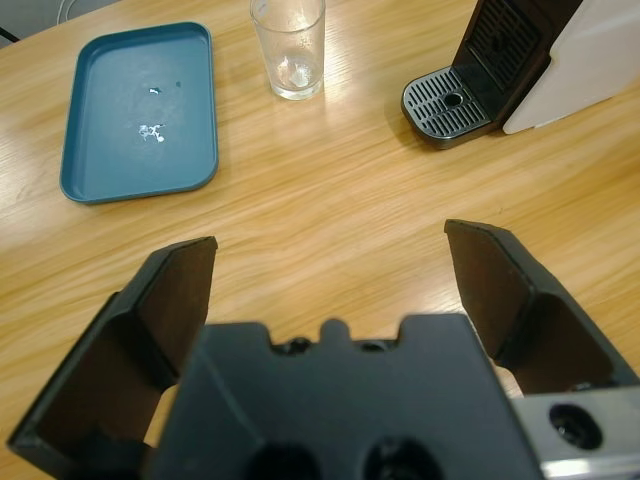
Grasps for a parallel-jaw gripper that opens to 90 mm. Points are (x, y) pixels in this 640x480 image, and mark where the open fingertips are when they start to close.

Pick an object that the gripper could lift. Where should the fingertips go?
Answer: [[64, 121], [87, 117]]

